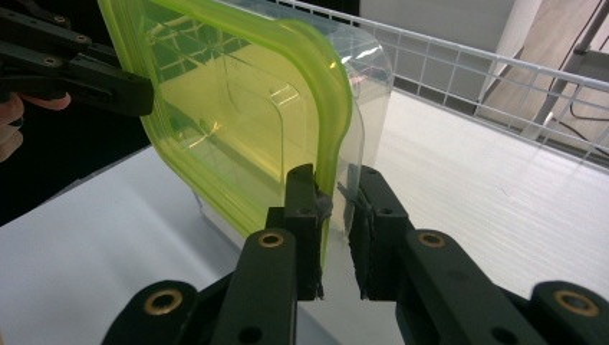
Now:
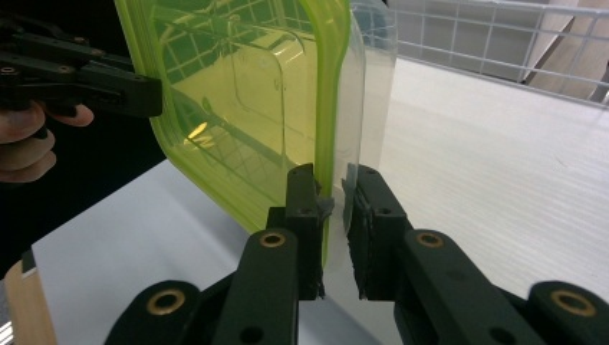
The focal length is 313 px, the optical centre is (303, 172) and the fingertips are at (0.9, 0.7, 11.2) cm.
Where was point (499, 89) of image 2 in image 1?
[458, 121]
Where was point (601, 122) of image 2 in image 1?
[536, 159]
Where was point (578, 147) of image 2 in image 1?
[518, 179]
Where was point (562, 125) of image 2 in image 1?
[507, 159]
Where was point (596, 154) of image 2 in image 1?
[532, 187]
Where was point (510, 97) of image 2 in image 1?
[467, 129]
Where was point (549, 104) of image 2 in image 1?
[498, 139]
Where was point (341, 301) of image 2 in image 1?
[320, 310]
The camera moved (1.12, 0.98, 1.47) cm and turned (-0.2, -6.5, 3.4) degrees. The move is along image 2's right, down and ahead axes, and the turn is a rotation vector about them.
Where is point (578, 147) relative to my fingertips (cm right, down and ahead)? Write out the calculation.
Match in image 1: (518, 179)
Lens distortion: small, but there's too little parallax to triangulate reliably
Depth by eye ≈ 18.3 cm
Right of the camera = (x - centre x) * depth / focal length = (578 - 303) * 18.3 / 313 = 16.1 cm
Down from the camera = (y - centre y) * depth / focal length = (147 - 172) * 18.3 / 313 = -1.5 cm
Offset = (right, down, depth) - fingertips = (16.1, -1.5, 18.3) - (0.9, 0.7, 11.2) = (15.2, -2.2, 7.1) cm
Is that point where the fingertips would close? no
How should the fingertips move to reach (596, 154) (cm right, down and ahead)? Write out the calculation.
Match in image 1: (532, 187)
Lens distortion: small
Without the rotation = (532, 187) rotated by (0.2, 6.5, -3.4) degrees = (592, 171)
Disparity in y = 171 - 154 = 17 px
Pixels from centre = 171 - 172 = -1 px
Depth = (focal length * move down - pixels from centre * move ahead) / disparity = (313 * 0.98 - (-1) * 1.47) / 17 = (306.74 - (-1.47)) / 17 = 308.21 / 17 = 18.1 cm
Right of the camera ≈ 17.1 cm
Down from the camera ≈ -1.0 cm
Offset = (right, down, depth) - fingertips = (17.1, -1.0, 18.1) - (0.9, 0.7, 11.2) = (16.2, -1.7, 6.9) cm
Is that point where the fingertips would close? no
